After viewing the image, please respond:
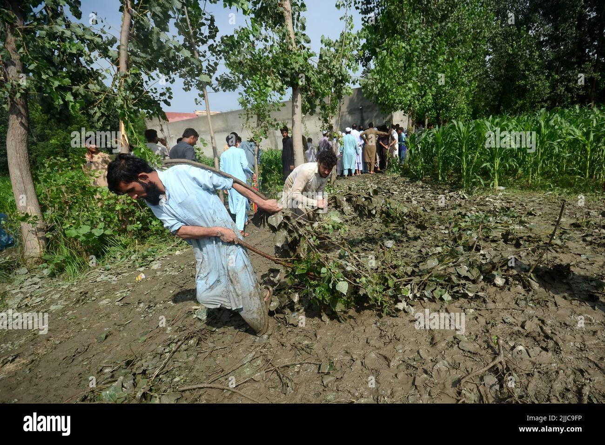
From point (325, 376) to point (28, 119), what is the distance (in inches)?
236

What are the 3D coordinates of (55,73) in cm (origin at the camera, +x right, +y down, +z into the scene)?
(-378, -227, 481)

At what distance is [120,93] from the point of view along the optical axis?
4.91 metres

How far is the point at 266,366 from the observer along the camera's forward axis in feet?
9.04

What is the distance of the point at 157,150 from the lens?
22.7 ft

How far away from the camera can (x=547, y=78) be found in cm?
1633

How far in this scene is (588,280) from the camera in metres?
3.21

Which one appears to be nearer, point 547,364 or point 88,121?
point 547,364

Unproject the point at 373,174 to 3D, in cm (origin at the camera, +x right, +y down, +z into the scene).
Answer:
(271, -182, 1203)

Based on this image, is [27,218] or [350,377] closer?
[350,377]

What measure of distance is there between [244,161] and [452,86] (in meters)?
10.6

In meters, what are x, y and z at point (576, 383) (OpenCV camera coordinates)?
(1.89, 1.11, 2.17)

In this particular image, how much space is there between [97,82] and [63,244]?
276cm

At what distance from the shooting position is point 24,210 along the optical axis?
17.1ft

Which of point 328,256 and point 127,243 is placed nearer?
point 328,256

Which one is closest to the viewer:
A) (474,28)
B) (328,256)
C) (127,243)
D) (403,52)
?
(328,256)

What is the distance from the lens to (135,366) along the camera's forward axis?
2990 mm

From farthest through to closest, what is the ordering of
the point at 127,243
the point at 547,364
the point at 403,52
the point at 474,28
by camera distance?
1. the point at 474,28
2. the point at 403,52
3. the point at 127,243
4. the point at 547,364

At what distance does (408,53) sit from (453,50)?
3.93 m

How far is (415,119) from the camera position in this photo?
14039mm

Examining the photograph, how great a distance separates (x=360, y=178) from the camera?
11.5m

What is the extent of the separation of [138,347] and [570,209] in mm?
6900

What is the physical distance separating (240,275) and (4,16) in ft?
16.7
